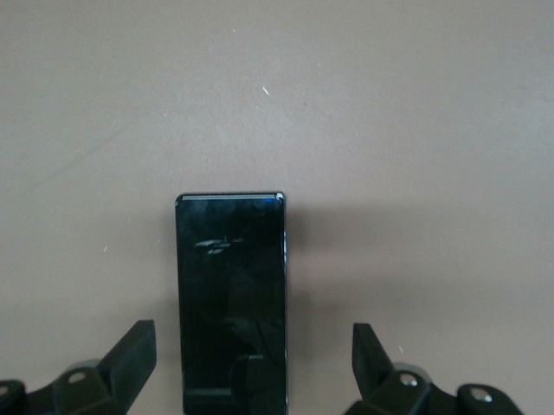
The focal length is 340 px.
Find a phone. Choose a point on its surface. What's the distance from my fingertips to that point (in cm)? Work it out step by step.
Where the fingertips would meet: at (257, 330), depth ≈ 16.4 cm
Phone: at (231, 233), depth ≈ 19.9 cm
Ahead = object depth - fingertip depth = 19.9 - 16.4 = 3.5 cm
Right of the fingertips ≈ -1.7 cm
Down from the fingertips ≈ -4.5 cm
Distance = √(ahead² + right² + down²) = √(3.5² + (-1.7)² + (-4.5)²) = 5.9 cm
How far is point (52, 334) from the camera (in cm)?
22.8
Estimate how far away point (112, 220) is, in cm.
22.2
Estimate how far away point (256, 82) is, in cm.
21.7
